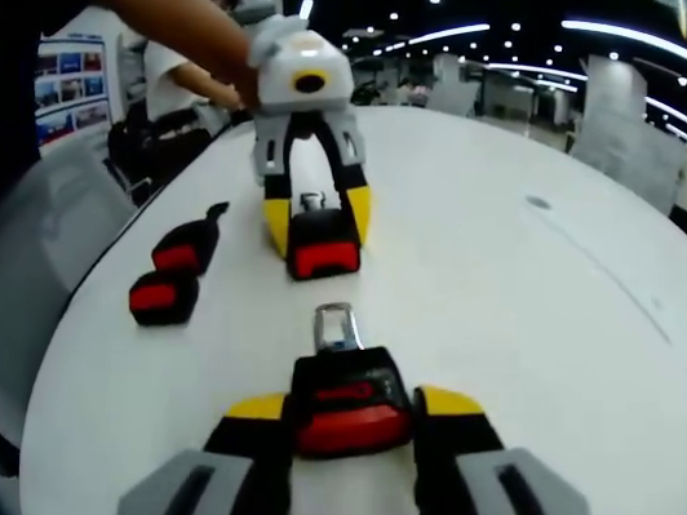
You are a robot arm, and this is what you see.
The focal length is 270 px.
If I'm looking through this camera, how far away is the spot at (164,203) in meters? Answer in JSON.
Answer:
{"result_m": 0.385}
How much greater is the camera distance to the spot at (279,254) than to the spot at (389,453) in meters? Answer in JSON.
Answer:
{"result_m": 0.131}
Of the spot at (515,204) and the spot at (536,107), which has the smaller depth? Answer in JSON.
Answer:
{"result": "spot at (515,204)"}
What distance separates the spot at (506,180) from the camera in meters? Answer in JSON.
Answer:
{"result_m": 0.377}
